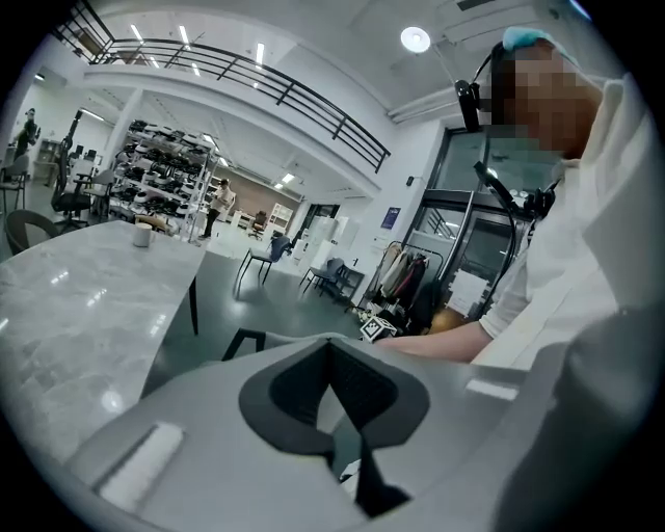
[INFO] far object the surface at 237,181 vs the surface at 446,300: the surface at 237,181
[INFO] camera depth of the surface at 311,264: 371 cm
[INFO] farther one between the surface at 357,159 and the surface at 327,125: the surface at 357,159
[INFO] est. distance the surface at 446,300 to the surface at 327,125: 368 cm
